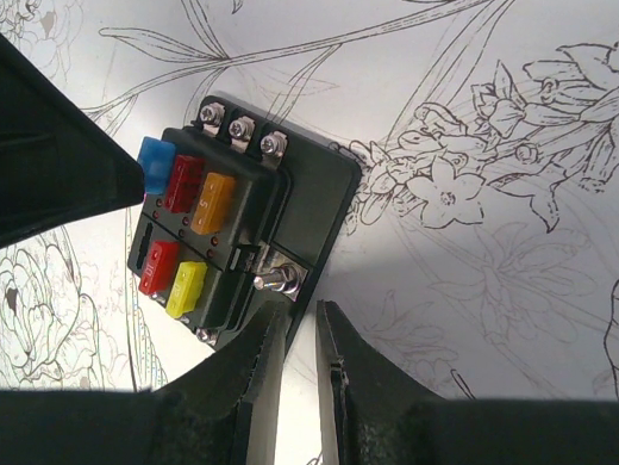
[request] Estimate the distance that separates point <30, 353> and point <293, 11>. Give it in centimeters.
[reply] Around 23.7 centimeters
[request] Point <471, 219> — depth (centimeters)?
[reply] Around 12.8 centimeters
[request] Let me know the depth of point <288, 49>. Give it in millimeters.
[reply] Around 159 millimeters
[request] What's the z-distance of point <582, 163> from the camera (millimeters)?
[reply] Around 113 millimeters
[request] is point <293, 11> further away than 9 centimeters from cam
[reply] Yep
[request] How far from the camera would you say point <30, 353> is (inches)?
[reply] Around 10.4 inches
